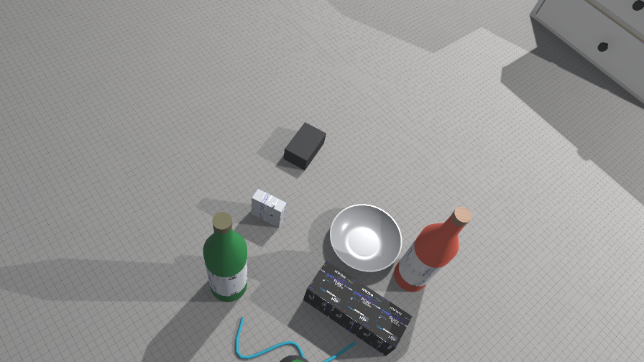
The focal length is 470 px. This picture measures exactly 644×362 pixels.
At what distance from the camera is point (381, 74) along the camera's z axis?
4.437 ft

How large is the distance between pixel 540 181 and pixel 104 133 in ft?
3.620

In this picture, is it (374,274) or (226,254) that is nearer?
(226,254)

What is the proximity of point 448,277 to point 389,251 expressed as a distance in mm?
145

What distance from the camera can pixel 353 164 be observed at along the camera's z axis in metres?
1.178

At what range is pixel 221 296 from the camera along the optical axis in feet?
3.060

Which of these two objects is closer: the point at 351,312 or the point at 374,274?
the point at 351,312

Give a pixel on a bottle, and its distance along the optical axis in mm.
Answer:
(430, 251), 864 mm

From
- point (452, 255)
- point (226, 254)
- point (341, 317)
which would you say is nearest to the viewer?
point (226, 254)

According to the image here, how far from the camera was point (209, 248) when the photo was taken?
0.791m

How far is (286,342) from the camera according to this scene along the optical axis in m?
0.930

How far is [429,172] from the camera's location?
47.10 inches

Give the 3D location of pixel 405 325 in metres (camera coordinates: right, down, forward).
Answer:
(0.162, 0.279, 0.910)

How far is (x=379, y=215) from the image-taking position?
108.8 cm

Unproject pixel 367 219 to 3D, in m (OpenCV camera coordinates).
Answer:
(0.106, 0.089, 1.093)

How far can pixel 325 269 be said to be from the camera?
0.946 meters

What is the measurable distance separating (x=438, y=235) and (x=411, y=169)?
37.3 cm

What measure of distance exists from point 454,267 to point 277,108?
0.595 meters

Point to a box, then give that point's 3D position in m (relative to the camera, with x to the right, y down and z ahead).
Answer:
(304, 146), at (-0.042, -0.084, 1.132)
